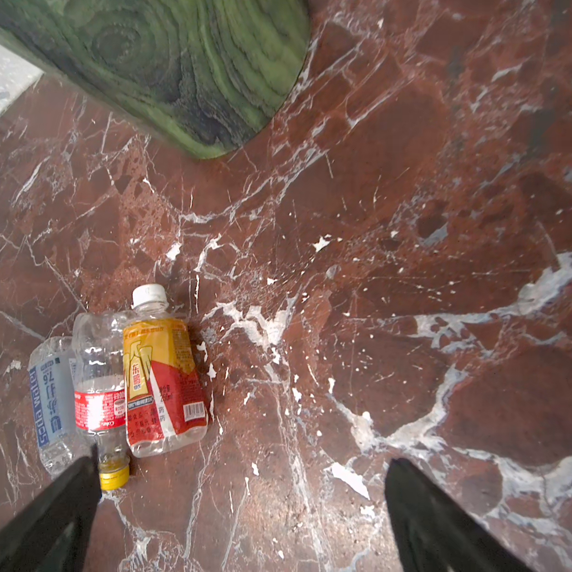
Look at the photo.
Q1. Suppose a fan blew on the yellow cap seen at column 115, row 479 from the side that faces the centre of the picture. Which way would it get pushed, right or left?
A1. left

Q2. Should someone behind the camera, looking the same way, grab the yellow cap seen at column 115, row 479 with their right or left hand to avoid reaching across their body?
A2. left

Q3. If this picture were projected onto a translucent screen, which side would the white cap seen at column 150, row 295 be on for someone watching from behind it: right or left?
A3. right

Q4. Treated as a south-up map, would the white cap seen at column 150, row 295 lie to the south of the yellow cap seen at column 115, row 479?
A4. yes

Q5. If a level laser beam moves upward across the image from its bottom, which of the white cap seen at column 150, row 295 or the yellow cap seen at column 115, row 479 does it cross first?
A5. the yellow cap

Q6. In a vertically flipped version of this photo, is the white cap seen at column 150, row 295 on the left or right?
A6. left

